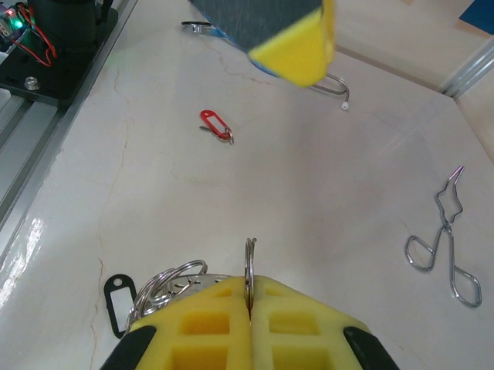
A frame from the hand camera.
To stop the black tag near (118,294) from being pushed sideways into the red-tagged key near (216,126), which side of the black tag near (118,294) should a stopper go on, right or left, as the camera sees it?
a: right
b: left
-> a
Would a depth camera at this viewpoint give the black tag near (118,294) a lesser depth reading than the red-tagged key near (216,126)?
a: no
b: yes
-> b
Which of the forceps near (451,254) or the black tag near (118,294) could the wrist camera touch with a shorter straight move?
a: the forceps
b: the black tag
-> b
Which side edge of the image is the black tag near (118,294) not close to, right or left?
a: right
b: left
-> a
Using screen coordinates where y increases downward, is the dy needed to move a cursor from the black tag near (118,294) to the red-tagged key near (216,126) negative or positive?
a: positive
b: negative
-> b
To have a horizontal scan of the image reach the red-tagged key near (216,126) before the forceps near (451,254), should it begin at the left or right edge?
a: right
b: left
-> b
